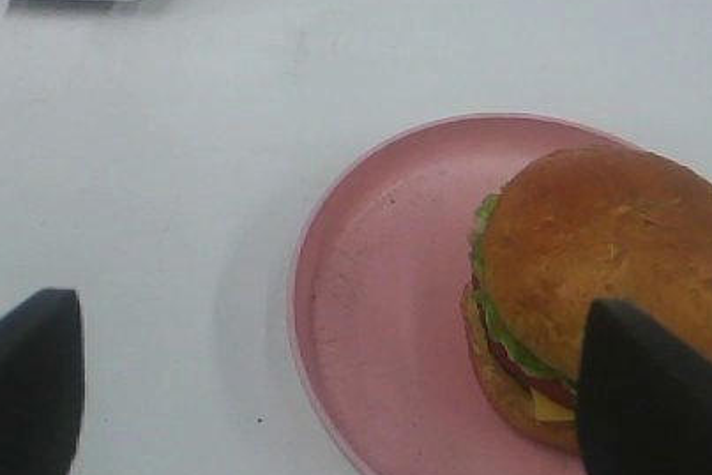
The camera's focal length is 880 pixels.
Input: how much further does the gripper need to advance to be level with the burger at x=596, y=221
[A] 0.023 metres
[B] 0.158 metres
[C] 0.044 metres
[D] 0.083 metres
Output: [B]
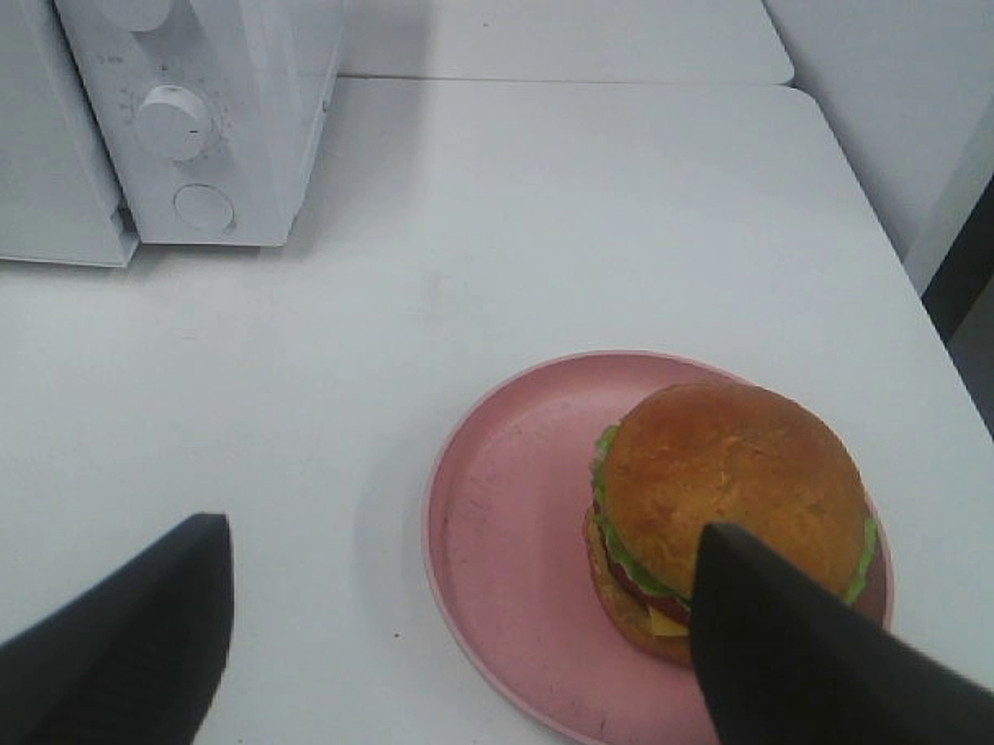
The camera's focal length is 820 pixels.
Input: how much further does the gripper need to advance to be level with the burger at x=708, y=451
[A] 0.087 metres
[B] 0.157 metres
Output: [B]
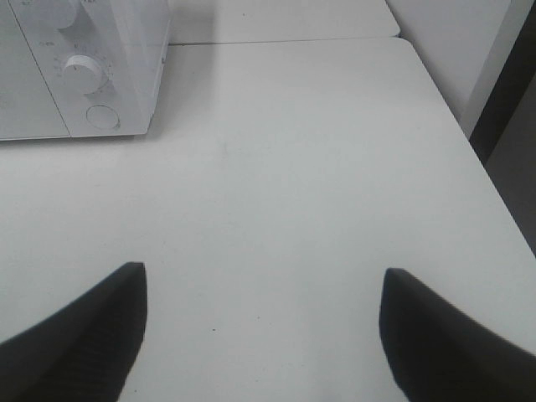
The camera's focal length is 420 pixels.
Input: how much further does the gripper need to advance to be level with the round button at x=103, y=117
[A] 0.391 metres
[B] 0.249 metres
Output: [A]
